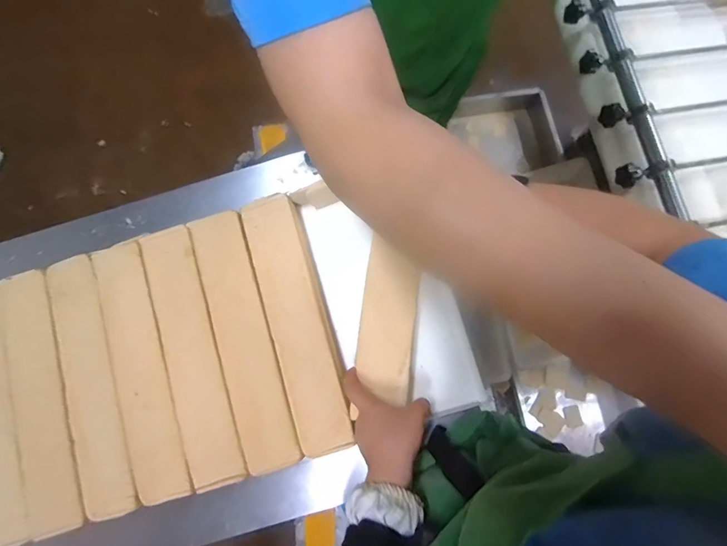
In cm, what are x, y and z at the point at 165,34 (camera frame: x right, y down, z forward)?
(-66.5, -79.8, 134.1)

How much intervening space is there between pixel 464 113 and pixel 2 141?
1.618m

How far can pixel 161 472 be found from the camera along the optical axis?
51.2 centimetres

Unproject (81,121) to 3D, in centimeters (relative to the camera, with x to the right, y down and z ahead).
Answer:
(-98.0, -52.5, 139.0)

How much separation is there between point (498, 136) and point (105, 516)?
1607 millimetres

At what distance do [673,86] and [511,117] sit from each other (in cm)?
93.0

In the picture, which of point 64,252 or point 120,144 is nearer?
point 64,252

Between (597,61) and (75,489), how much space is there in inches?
37.34

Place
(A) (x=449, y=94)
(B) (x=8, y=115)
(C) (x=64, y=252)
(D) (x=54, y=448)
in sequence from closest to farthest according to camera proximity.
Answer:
(D) (x=54, y=448) → (C) (x=64, y=252) → (A) (x=449, y=94) → (B) (x=8, y=115)

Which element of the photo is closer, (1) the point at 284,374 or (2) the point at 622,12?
(1) the point at 284,374

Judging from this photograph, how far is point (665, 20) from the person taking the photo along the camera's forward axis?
66.1 cm

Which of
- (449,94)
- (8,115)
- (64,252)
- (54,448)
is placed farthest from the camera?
(8,115)

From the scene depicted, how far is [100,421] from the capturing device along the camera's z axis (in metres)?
0.526

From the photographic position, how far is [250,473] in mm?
510

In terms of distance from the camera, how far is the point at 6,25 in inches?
48.11

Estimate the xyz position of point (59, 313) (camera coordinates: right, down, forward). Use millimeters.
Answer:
(-427, 57, 561)

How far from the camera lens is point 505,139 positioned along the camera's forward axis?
5.156ft

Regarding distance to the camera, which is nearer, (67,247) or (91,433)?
(91,433)

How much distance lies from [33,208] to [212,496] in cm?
136.6

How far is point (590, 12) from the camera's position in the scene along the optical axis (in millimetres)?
631

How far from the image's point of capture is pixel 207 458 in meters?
0.514

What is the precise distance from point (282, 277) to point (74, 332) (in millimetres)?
293

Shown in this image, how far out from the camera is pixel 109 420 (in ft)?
1.719
